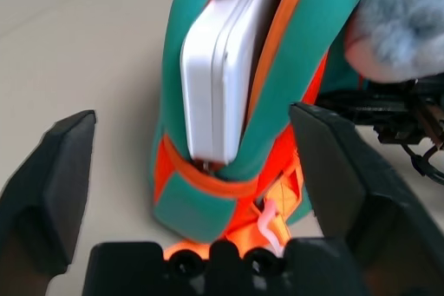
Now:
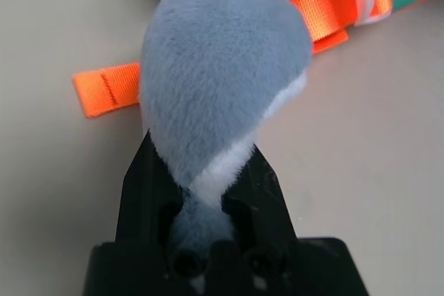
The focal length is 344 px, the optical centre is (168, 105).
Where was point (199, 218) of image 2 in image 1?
out of view
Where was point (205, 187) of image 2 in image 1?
out of view
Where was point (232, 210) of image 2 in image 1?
out of view
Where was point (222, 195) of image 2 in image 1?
out of view
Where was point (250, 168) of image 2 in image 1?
on the gripper
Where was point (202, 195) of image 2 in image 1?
out of view
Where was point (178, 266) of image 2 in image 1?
on the gripper
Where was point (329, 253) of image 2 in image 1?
on the gripper
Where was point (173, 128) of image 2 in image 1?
out of view
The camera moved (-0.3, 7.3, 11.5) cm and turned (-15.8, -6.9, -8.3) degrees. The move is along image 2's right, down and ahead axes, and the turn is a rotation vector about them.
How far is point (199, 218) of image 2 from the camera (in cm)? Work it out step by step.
Match in image 1: out of view, so can't triangulate
Depth by eye ≈ 8.1 cm
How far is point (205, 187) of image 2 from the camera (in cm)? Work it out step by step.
Match in image 1: out of view, so can't triangulate
Depth by eye ≈ 8.4 cm
